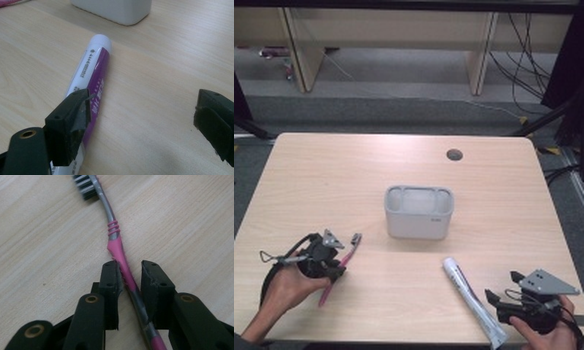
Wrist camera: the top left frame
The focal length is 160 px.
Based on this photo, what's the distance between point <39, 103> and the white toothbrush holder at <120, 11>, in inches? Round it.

That's roughly 6 inches.

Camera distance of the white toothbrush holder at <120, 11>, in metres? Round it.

It's 0.23 metres away.

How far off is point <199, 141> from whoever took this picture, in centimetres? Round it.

It's 14 centimetres away.

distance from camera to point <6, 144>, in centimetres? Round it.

It's roughly 15 centimetres from the lens.

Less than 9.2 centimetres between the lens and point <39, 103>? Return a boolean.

false

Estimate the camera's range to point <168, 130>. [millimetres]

I'd say 143 millimetres.

